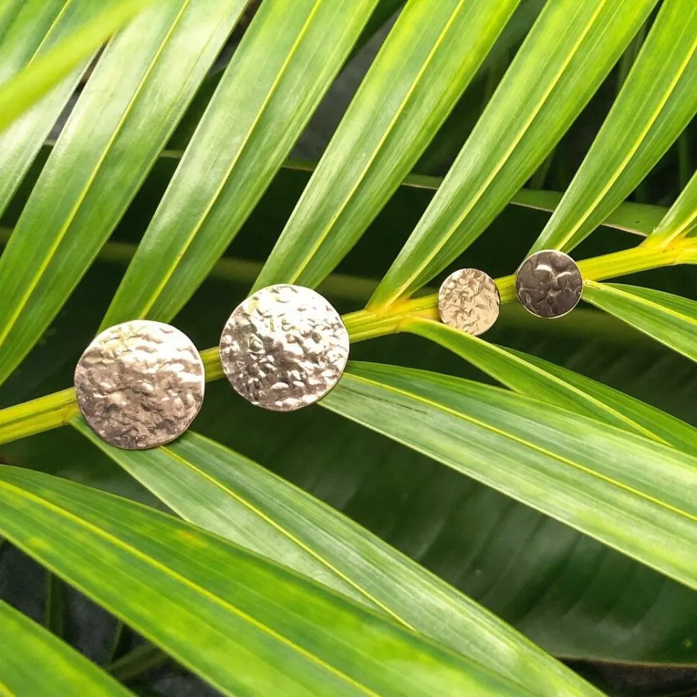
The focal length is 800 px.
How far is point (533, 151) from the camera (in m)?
0.122
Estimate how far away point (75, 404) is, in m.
0.111
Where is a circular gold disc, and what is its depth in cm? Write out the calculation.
Position in the image: (284, 348)
Edge pixels: (229, 378), (339, 316)
Apparent size = sqrt((339 - 229)**2 + (378 - 316)**2) = 126 px
True size ~ 1.9 cm
Distance from the camera = focal length * true size / apparent size = 800 * 1.9 / 126 = 12.1 cm
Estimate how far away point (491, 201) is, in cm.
12.4
